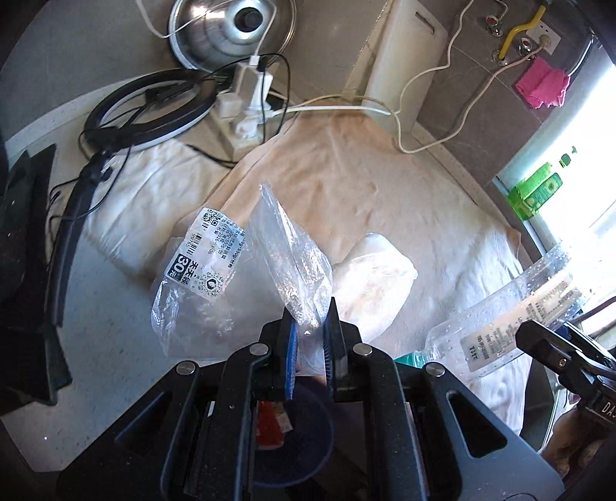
Estimate depth: the spot at pixel [291, 160]. [inches] Reply in plain English. The distance between the camera and the spot at pixel [291, 160] comes out to 12.6 inches.
What's the camera's distance to the spot at pixel [225, 76]? [inches] Reply in plain English. The depth of the spot at pixel [225, 76] is 15.0 inches.
Am I right that the spot at pixel [424, 132] is closer to the camera than the spot at pixel [320, 101], or not? (Y/N) N
distance camera the spot at pixel [336, 177]
[inches] Reply in plain English. The picture puts the spot at pixel [336, 177] at a depth of 13.3 inches.
Of the two, the spot at pixel [312, 120] and the spot at pixel [408, 270], which is closest to the camera? Reply in plain English. Measured from the camera, the closer of the spot at pixel [312, 120] and the spot at pixel [408, 270] is the spot at pixel [408, 270].
